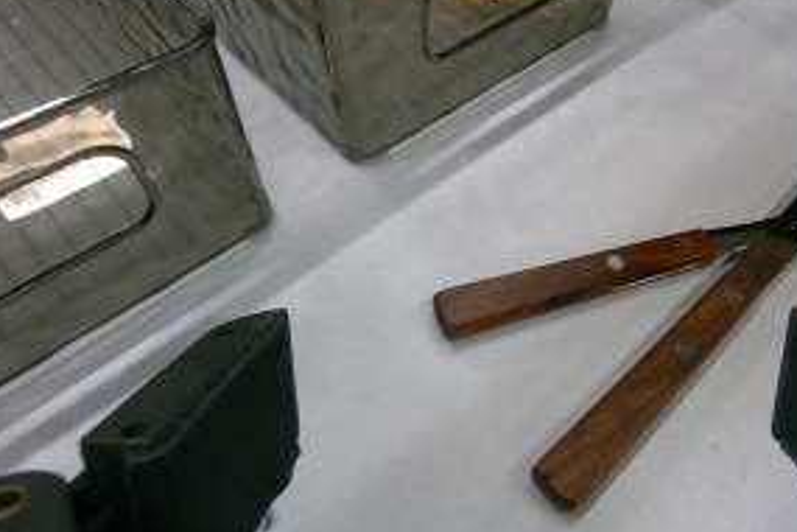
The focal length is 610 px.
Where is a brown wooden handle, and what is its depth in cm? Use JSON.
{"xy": [482, 303], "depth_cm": 19.2}
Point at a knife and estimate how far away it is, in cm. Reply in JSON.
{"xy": [569, 471], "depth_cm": 16.6}
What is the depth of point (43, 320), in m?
0.171
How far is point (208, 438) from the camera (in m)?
0.070
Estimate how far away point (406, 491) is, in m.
0.171
